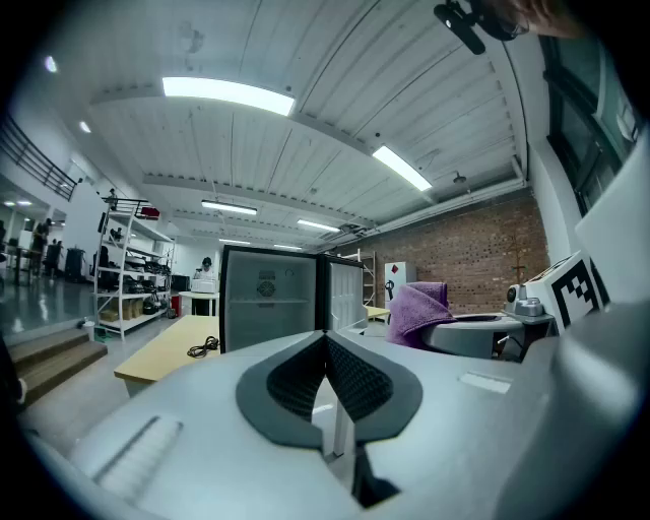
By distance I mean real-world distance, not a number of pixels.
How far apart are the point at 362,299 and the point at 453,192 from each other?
3201 mm

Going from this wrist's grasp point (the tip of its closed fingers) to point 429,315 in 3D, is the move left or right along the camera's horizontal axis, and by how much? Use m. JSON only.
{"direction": "right", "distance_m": 0.102}

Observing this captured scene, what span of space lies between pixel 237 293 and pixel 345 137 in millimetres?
1943

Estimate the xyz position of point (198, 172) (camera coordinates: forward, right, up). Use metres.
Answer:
(2.004, -2.179, 1.488)

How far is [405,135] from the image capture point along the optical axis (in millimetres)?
1459

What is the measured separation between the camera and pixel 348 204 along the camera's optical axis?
11.166 feet

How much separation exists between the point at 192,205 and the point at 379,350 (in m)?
4.609

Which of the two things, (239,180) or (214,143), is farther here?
(239,180)

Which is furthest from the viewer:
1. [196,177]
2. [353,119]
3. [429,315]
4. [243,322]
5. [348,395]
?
[196,177]

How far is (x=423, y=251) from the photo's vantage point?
10.219 feet

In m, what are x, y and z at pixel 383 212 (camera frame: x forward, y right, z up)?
(3.669, 1.498, 1.148)

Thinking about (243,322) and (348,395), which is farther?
(243,322)

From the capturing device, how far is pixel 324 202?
3.352m

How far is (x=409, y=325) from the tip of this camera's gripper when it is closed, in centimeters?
9.2

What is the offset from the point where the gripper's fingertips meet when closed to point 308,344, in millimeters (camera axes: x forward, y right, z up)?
(-22, -18, -1)

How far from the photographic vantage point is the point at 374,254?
4234 millimetres

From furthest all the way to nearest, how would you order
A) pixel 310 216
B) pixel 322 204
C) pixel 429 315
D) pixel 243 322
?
pixel 310 216, pixel 322 204, pixel 243 322, pixel 429 315

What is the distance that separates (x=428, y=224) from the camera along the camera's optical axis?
9.988 ft

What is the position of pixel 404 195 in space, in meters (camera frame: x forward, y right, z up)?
(2.812, 1.648, 1.282)

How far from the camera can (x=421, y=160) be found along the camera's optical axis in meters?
1.818

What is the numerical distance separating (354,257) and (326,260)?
3.801 m

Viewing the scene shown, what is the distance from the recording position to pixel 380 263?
409.7cm

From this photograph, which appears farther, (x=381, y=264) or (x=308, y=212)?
(x=381, y=264)

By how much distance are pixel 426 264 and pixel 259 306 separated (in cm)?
344.2

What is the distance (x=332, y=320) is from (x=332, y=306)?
6.8 cm

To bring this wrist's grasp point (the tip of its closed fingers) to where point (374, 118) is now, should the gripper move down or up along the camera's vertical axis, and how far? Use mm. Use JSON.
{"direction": "up", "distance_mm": 1604}

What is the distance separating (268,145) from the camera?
1733mm
